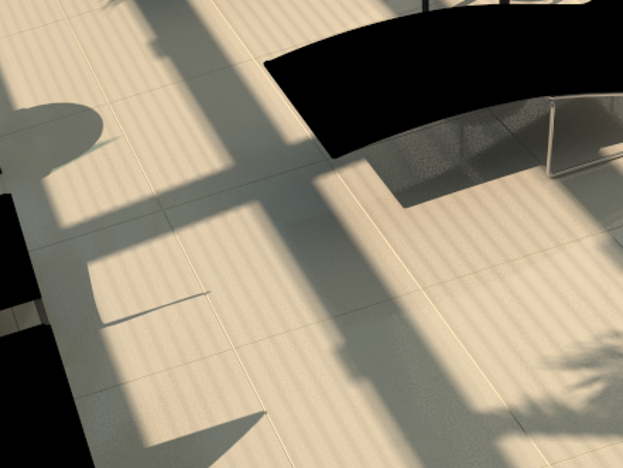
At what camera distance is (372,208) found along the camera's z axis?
583 cm

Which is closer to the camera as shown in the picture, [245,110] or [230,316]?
[230,316]

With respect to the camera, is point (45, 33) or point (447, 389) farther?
point (45, 33)

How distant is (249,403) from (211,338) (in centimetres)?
46

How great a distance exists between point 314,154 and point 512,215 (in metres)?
1.08

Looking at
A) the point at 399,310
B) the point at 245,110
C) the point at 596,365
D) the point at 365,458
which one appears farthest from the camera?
the point at 245,110

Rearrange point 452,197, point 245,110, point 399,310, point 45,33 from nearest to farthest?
point 399,310 → point 452,197 → point 245,110 → point 45,33

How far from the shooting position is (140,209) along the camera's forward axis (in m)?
6.05

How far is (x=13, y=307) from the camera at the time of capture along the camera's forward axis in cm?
552

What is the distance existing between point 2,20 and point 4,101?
3.32ft

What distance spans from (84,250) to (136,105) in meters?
1.28

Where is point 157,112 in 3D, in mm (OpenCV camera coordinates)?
(-812, -621, 6775)

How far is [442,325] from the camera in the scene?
5108mm

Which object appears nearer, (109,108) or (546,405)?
(546,405)

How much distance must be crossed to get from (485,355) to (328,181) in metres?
1.45

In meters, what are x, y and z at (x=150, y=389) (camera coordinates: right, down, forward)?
(-0.64, 0.60, 4.97)

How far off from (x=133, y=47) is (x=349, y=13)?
121 cm

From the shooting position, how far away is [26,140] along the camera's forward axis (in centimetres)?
671

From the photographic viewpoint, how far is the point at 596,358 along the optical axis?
15.9ft

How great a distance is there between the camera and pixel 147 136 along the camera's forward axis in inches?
259

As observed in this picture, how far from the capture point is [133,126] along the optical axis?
6.69 meters

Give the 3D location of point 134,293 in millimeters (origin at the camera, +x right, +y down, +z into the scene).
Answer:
(-773, 246, 5507)

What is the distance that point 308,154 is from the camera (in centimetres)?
626
